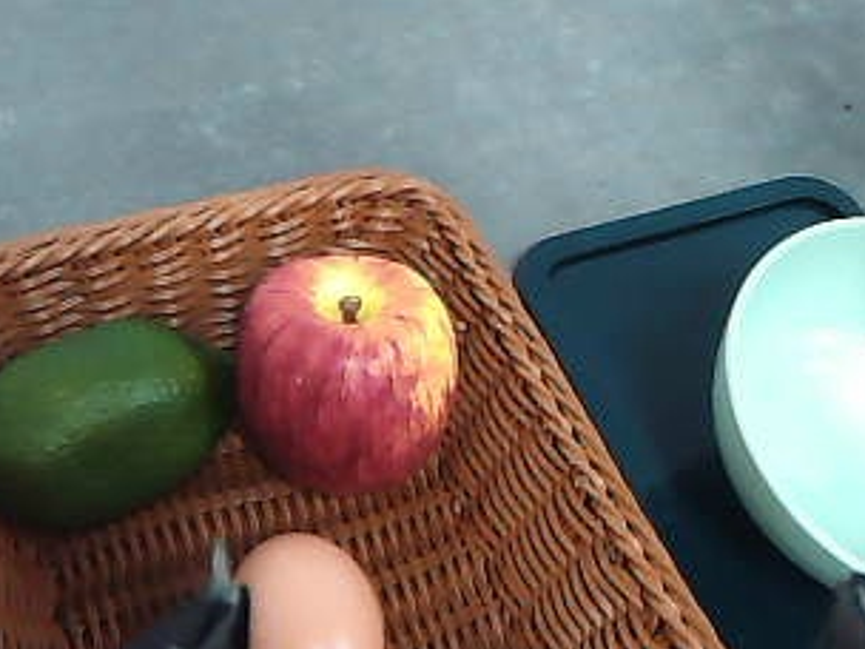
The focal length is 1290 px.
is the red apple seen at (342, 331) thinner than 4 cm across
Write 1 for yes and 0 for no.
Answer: 0
